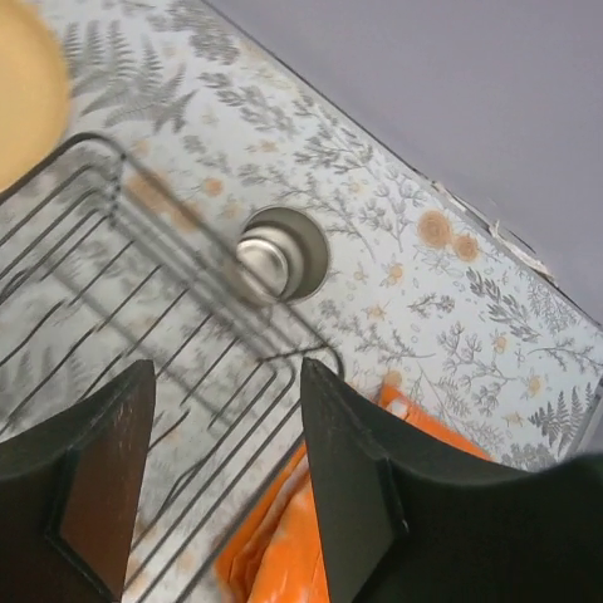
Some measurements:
Operator: one word, left or right: which side of the orange cloth near [271, 562] is the rack near [84, 273] on in the picture?
Robot: left
Operator: I need the image direction: is the rack near [84, 273] up or down from the orange cloth near [271, 562] in this shot?
Robot: up
